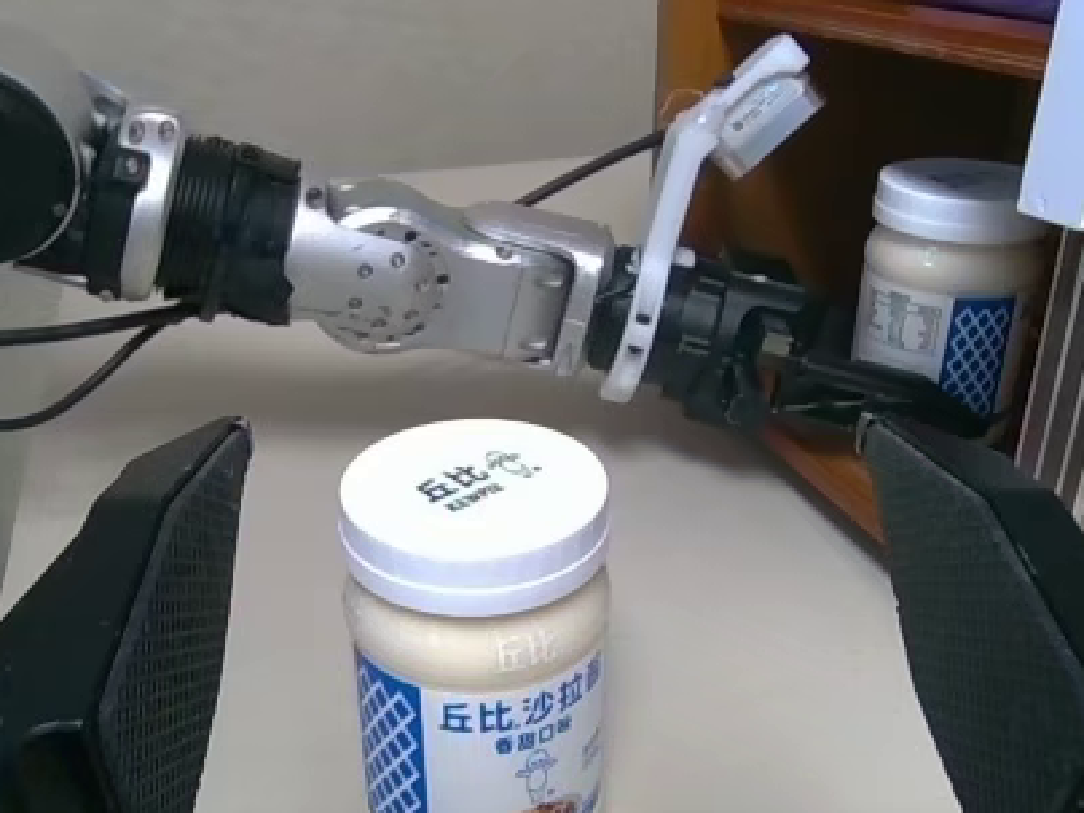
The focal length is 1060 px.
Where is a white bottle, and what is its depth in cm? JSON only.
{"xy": [476, 594], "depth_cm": 19.3}
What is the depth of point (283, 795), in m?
0.254
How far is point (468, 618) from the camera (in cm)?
19.6
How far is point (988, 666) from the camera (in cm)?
8.1
